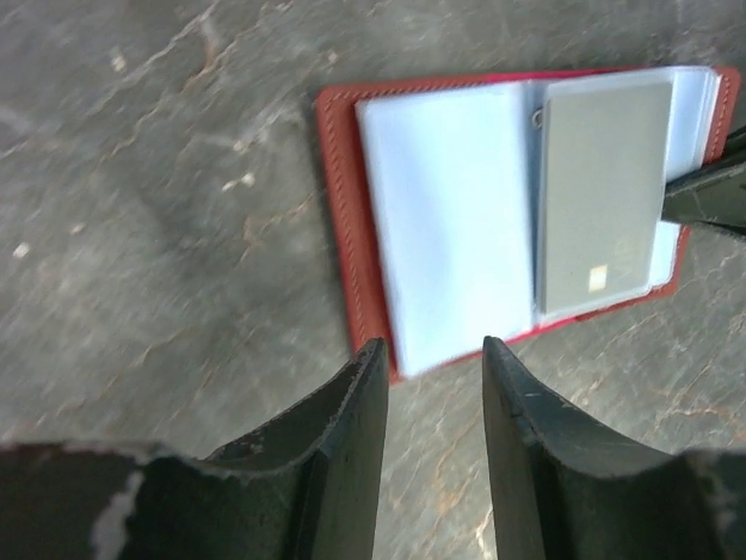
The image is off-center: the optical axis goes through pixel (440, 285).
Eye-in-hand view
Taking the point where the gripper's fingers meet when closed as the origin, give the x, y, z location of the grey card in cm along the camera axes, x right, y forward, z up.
(6.2, 3.6, 7.8)

